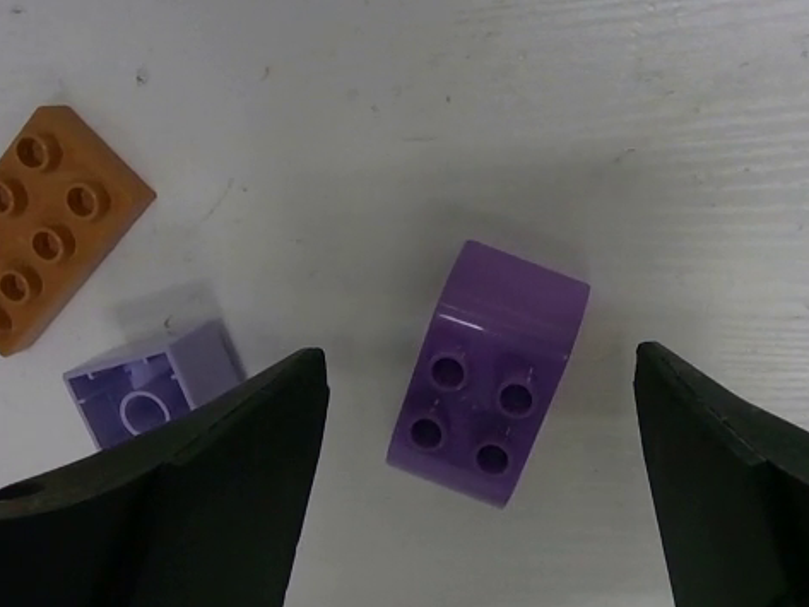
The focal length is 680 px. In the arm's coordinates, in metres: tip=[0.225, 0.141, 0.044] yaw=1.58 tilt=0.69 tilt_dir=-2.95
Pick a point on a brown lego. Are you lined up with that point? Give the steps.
Brown lego: at (59, 202)
Spot straight below the gripper: (481, 358)
Error right in the picture ≈ -0.108 m
Error up in the picture ≈ 0.034 m
Picture right, in the arm's axes = (cos(yaw), sin(yaw)) = (cos(1.58), sin(1.58)) = (-0.009, 1.000)
Picture up, in the arm's axes = (-sin(yaw), cos(yaw)) = (-1.000, -0.009)
Move = error right · picture right + error up · picture up = -0.108 · (-0.009, 1.000) + 0.034 · (-1.000, -0.009) = (-0.033, -0.108) m
Target = tip + move = (0.225, 0.141) + (-0.033, -0.108) = (0.192, 0.033) m
Length of the move = √((-0.033)² + (-0.108)²) = 0.113 m
Lined up (within 0.02 m)? 0.113 ≥ 0.02, so no
